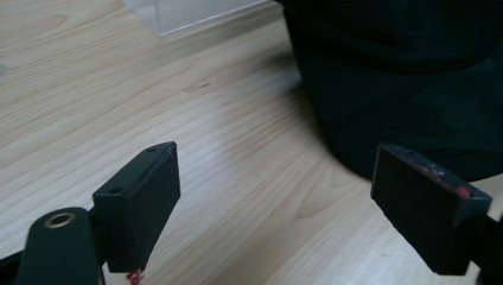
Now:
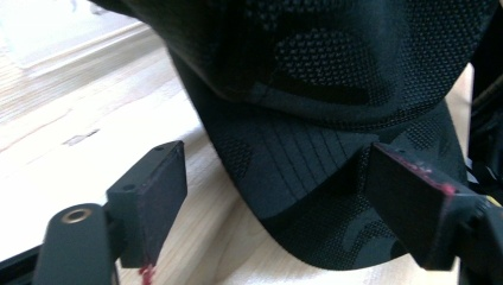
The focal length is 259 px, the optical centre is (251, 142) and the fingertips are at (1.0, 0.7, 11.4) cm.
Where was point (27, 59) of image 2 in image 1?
[165, 30]
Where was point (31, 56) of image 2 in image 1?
[167, 26]
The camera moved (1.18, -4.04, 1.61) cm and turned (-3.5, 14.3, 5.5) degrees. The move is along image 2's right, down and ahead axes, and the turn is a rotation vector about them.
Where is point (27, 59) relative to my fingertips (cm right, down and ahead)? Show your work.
Same point in image 1: (165, 30)
Lens distortion: small
Corrected for the turn = (165, 30) rotated by (3.5, -14.3, -5.5) degrees = (67, 7)
Shift in y = 7 - 59 = -52 px
Pixels from centre = 7 - 142 = -135 px
Depth = (focal length × move down - pixels from centre × move ahead) / shift = (259 × (-4.04) - (-135) × 1.61) / (-52) = (-1046.36 - (-217.35)) / (-52) = -829.01 / (-52) = 15.9 cm
Right of the camera ≈ -13.9 cm
Down from the camera ≈ -5.2 cm
Offset = (right, down, depth) - fingertips = (-13.9, -5.2, 15.9) - (1.0, 0.7, 11.4) = (-14.9, -5.9, 4.5) cm
Would the fingertips close on that exact spot? no
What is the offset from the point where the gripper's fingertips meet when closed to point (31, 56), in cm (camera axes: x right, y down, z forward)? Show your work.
Same point in image 1: (167, 26)
Lens distortion: small
Corrected for the turn = (167, 26) rotated by (3.5, -14.3, -5.5) degrees = (69, 3)
Shift in y = 3 - 56 = -53 px
Pixels from centre = 3 - 142 = -139 px
Depth = (focal length × move down - pixels from centre × move ahead) / shift = (259 × (-4.04) - (-139) × 1.61) / (-53) = (-1046.36 - (-223.79)) / (-53) = -822.57 / (-53) = 15.5 cm
Right of the camera ≈ -13.3 cm
Down from the camera ≈ -5.3 cm
Offset = (right, down, depth) - fingertips = (-13.3, -5.3, 15.5) - (1.0, 0.7, 11.4) = (-14.3, -6.0, 4.1) cm
Would the fingertips close on that exact spot? no
